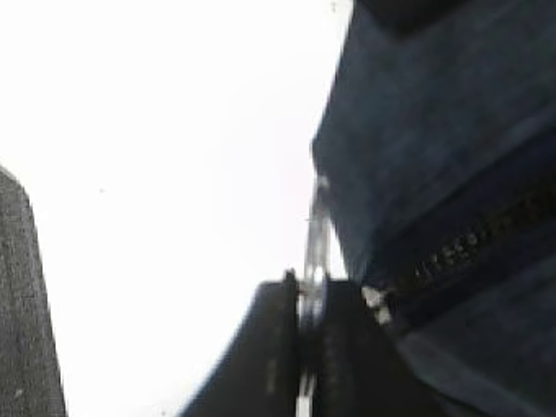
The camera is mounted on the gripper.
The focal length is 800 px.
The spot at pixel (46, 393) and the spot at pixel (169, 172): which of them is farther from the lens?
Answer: Probably the spot at pixel (46, 393).
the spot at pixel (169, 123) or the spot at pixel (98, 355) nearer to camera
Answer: The spot at pixel (98, 355), I think.
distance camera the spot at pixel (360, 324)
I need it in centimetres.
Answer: 10.1 cm, roughly.
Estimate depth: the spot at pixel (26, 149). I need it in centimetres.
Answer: The camera is 36.8 cm from the spot at pixel (26, 149).
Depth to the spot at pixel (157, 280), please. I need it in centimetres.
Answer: Roughly 32.0 cm from the viewpoint.
